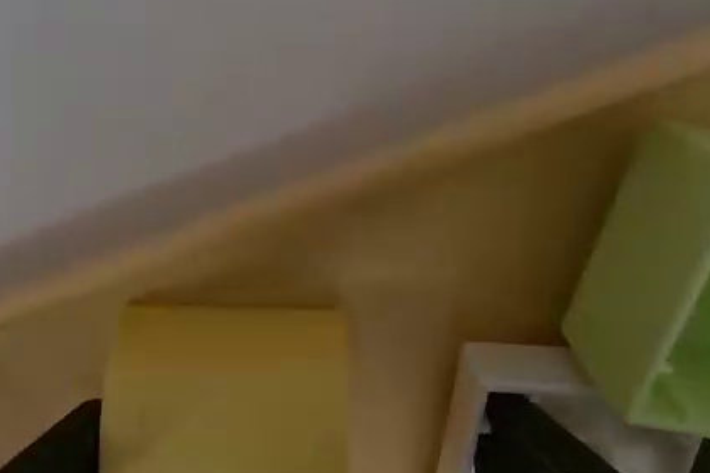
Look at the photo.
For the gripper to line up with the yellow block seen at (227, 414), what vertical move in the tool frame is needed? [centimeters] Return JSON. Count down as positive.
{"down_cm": -1.8}
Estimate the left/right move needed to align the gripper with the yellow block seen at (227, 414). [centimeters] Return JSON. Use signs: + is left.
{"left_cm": 0.8}
